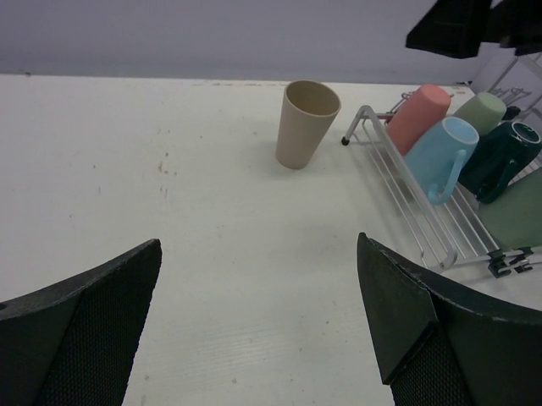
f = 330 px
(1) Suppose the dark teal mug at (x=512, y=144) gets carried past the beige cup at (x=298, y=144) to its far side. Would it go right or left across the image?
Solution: left
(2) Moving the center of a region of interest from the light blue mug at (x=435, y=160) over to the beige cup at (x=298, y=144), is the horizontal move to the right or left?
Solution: left
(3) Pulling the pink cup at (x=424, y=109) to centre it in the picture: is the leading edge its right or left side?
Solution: left
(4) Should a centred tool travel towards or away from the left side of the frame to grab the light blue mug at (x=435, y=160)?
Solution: away from
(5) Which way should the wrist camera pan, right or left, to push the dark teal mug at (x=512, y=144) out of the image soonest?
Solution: left
